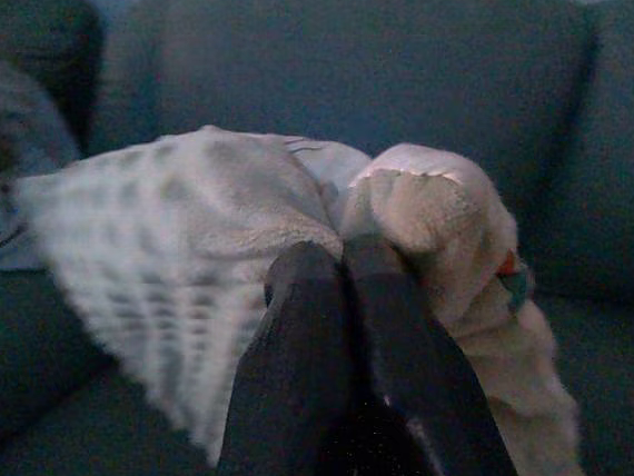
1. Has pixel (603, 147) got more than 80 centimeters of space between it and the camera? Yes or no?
no
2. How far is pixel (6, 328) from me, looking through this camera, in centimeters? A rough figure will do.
around 50 centimeters
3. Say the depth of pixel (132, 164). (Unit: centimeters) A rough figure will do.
around 13 centimeters
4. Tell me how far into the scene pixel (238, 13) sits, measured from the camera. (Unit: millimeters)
around 511 millimeters
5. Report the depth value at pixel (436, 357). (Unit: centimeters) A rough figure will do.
around 6 centimeters
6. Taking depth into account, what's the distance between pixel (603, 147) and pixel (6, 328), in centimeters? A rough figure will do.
around 68 centimeters
